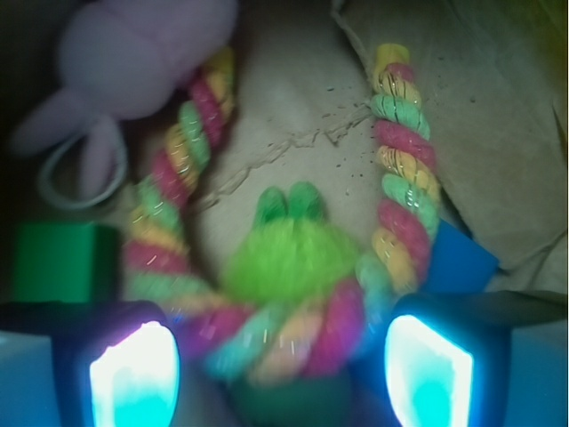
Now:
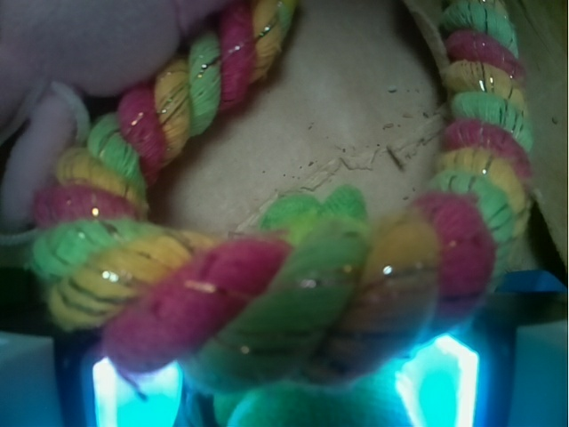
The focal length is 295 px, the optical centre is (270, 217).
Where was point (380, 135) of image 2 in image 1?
[319, 122]
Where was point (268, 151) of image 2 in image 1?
[241, 138]
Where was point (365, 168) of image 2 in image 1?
[308, 146]
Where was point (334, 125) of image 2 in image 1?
[286, 118]
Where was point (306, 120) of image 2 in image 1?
[267, 115]
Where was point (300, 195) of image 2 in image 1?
[262, 166]
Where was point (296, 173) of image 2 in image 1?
[260, 151]
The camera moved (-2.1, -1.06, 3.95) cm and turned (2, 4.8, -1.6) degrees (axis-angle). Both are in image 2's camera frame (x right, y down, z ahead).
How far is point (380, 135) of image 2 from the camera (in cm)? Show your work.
Match in image 1: (319, 122)
Lens distortion: small
Corrected for the turn = (319, 122) rotated by (-2, -4.8, 1.6) degrees = (296, 135)
Shift in x = 296 - 380 = -84 px
Pixels from centre = 296 - 270 = 26 px
Depth = (focal length · move right - pixels from centre · move ahead) / shift = (295 · (-2.1) - 26 · 3.95) / (-84) = (-619.5 - 102.7) / (-84) = -722.2 / (-84) = 8.6 cm
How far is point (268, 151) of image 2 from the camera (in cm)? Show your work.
Match in image 1: (241, 138)
Lens distortion: small
Corrected for the turn = (241, 138) rotated by (-2, -4.8, 1.6) degrees = (218, 147)
Shift in x = 218 - 268 = -50 px
Pixels from centre = 218 - 270 = -52 px
Depth = (focal length · move right - pixels from centre · move ahead) / shift = (295 · (-2.1) - (-52) · 3.95) / (-50) = (-619.5 - (-205.4)) / (-50) = -414.1 / (-50) = 8.3 cm
